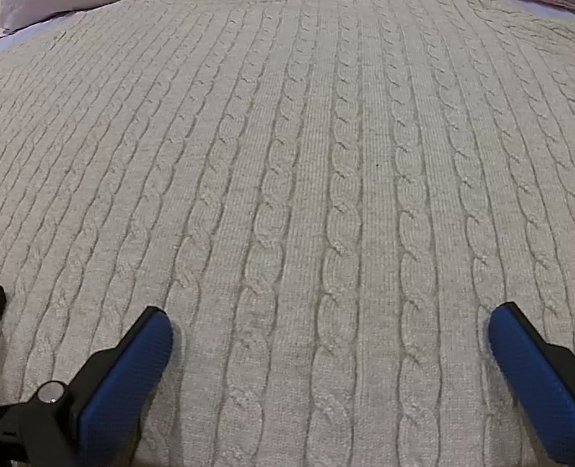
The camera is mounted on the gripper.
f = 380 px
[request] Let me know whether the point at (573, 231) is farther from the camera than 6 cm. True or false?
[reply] True
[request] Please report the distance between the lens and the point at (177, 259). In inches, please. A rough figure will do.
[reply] 5 in
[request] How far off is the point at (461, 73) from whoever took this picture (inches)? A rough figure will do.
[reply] 8 in
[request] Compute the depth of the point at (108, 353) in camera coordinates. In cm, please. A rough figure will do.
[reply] 9 cm
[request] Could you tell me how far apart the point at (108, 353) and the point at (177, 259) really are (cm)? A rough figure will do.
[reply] 5 cm
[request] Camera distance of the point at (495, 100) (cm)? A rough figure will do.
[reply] 18 cm
